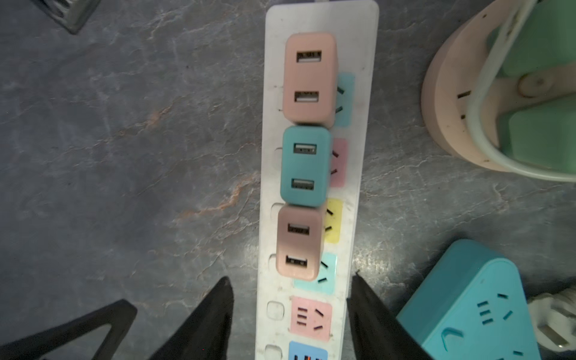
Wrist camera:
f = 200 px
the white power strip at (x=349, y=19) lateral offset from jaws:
40 mm to the right
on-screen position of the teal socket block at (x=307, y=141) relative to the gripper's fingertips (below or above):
Above
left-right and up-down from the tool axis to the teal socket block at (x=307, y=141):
9 mm to the right, then 55 mm up
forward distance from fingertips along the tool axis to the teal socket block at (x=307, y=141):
43 mm
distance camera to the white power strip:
137 mm
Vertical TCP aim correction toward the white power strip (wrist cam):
Up
